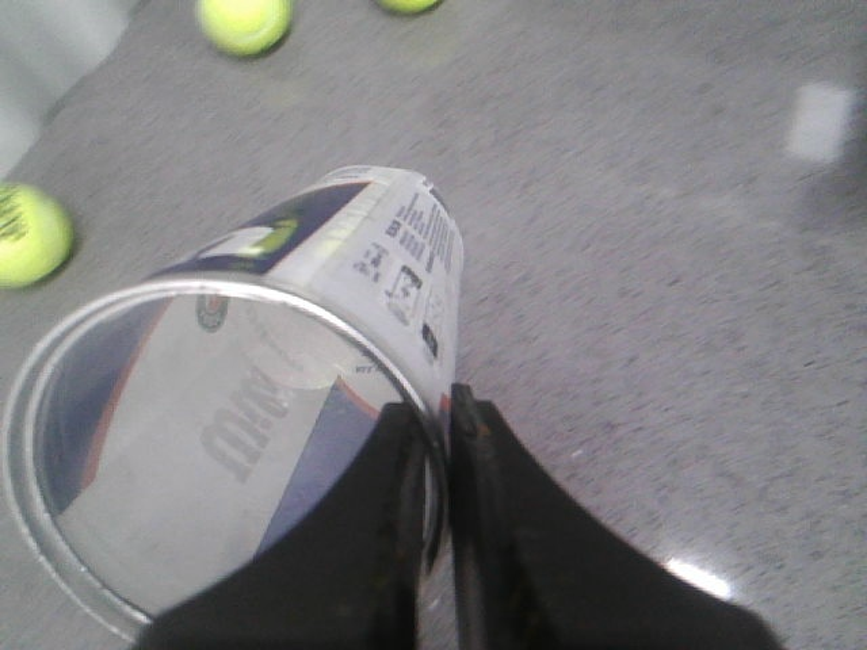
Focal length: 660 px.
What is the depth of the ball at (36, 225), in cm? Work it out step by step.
Real span ≈ 6.1 cm
Opposite edges: (36, 190), (36, 280)
Span in pixels = 280 − 190 = 90 px
Depth = focal length × real span / span in pixels = 660 × 6.1 / 90 = 44.7 cm
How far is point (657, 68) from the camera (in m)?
0.487
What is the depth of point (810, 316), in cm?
38.9
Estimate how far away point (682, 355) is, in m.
0.389
